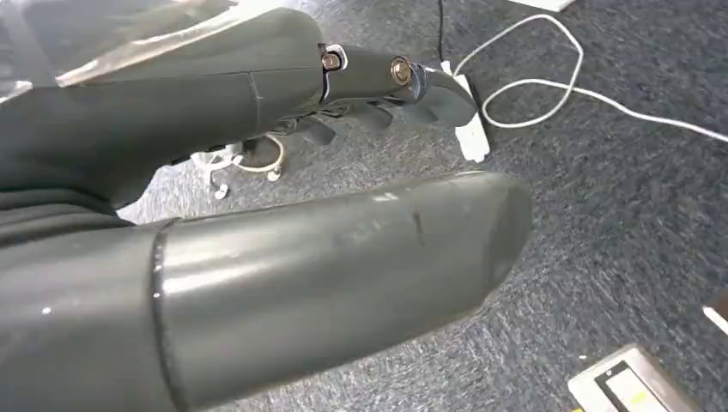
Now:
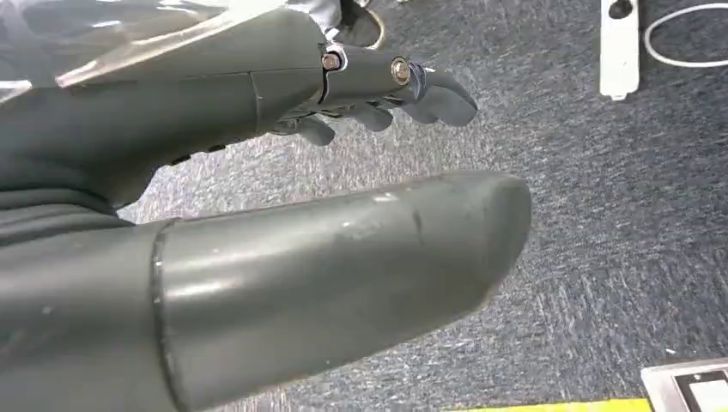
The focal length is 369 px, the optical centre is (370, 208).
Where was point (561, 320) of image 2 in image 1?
[493, 360]
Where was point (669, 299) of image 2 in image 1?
[567, 312]
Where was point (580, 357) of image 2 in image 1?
[518, 389]
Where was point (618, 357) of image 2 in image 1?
[547, 377]
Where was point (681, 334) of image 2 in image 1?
[585, 339]
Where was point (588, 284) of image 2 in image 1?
[504, 319]
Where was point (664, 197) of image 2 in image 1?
[536, 228]
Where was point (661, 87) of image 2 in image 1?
[506, 145]
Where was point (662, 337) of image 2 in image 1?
[573, 347]
